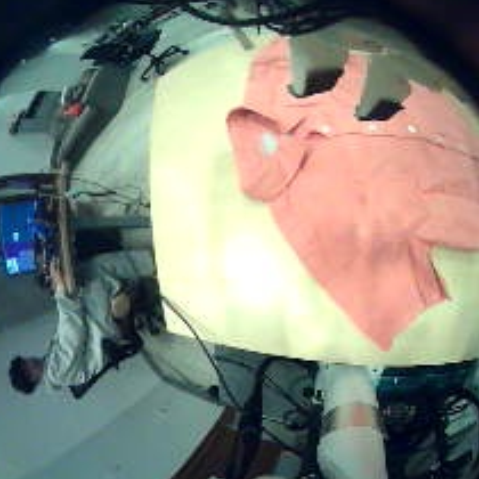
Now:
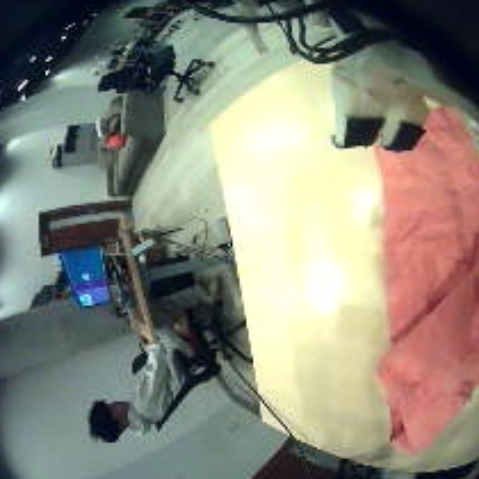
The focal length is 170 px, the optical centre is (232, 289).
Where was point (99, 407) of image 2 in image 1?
[18, 365]
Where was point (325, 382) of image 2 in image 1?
[214, 230]
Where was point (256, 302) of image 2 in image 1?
[161, 179]
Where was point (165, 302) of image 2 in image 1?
[90, 263]
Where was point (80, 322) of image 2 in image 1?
[7, 293]
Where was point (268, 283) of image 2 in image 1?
[170, 160]
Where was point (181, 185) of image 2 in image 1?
[123, 156]
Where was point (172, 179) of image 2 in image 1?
[116, 149]
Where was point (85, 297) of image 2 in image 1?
[12, 261]
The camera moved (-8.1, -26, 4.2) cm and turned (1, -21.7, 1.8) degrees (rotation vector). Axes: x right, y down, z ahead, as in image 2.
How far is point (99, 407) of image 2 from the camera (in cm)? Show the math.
Same point in image 1: (18, 365)
Lens distortion: too large to triangulate
Estimated depth: about 72.4 cm
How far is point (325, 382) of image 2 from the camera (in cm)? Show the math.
Same point in image 1: (214, 230)
Lens distortion: too large to triangulate
Estimated depth: about 24.7 cm
